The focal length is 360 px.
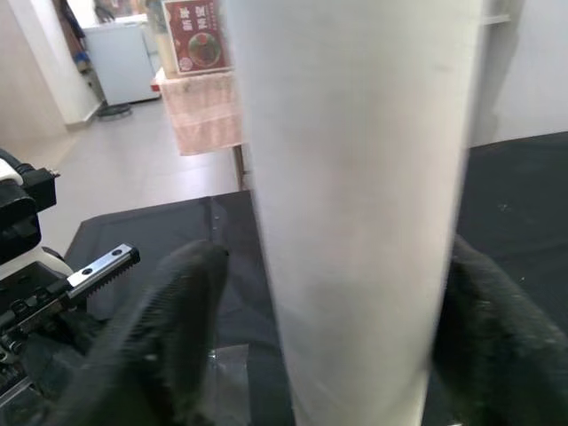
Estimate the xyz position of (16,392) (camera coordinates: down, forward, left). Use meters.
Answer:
(0.086, 0.169, 0.127)

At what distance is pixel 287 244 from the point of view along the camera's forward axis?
0.063 metres

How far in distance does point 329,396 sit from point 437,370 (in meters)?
0.023

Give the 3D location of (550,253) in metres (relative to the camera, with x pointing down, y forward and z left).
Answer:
(0.034, 0.286, -0.211)

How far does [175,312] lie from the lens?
6.9cm

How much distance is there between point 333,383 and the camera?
73 mm

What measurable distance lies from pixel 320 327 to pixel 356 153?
3.4 centimetres

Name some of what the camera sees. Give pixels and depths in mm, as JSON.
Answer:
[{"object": "leg", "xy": [354, 203], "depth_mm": 54}]

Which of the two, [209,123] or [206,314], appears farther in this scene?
[209,123]

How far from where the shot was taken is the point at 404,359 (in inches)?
2.74

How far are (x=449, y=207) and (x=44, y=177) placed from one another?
19.3cm

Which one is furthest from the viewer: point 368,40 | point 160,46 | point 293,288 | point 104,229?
point 160,46

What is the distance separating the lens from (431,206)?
0.057m

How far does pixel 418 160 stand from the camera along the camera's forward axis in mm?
53

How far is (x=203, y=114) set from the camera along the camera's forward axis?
1.110m

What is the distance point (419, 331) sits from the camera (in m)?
0.068

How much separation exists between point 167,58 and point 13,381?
1083 mm

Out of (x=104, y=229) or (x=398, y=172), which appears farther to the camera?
(x=104, y=229)
